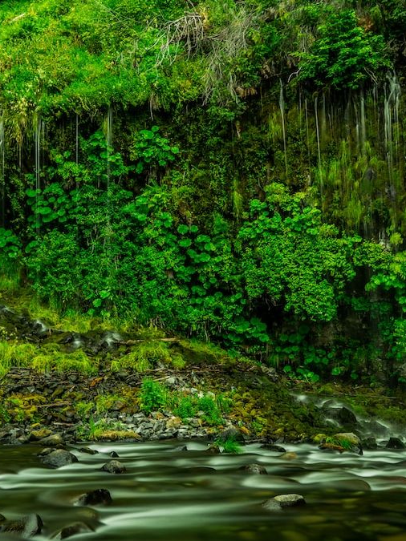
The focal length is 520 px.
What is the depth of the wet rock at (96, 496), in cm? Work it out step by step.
Endpoints: (76, 499), (112, 497)
Actual size ≈ 31.9 cm
Size in pixels = √((112 - 76)² + (499 - 497)²) = 36 px
Depth = focal length × actual size / size in pixels = 520 × 31.9 / 36 = 460.8 cm
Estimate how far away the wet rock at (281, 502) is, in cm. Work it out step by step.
Endpoints: (262, 505), (304, 498)
Actual size ≈ 37.0 cm
Size in pixels = √((304 - 262)² + (505 - 498)²) = 43 px
Depth = focal length × actual size / size in pixels = 520 × 37.0 / 43 = 447.4 cm
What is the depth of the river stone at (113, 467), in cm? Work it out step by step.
Endpoints: (100, 468), (126, 468)
Actual size ≈ 29.3 cm
Size in pixels = 126 - 100 = 26 px
Depth = focal length × actual size / size in pixels = 520 × 29.3 / 26 = 586.0 cm
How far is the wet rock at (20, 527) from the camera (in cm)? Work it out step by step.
Endpoints: (2, 532), (42, 519)
Actual size ≈ 31.2 cm
Size in pixels = √((42 - 2)² + (532 - 519)²) = 42 px
Depth = focal length × actual size / size in pixels = 520 × 31.2 / 42 = 386.3 cm
